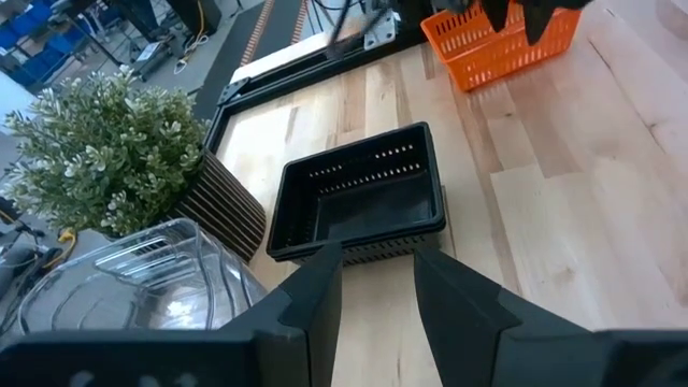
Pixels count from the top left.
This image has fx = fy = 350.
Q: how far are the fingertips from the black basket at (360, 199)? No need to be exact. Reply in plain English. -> Roughly 28 centimetres.
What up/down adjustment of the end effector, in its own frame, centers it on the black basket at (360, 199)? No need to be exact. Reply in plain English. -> It's 8 centimetres down.
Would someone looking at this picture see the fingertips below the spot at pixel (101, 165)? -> Yes.
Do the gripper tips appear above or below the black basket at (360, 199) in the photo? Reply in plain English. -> The gripper tips appear below the black basket at (360, 199) in the photo.
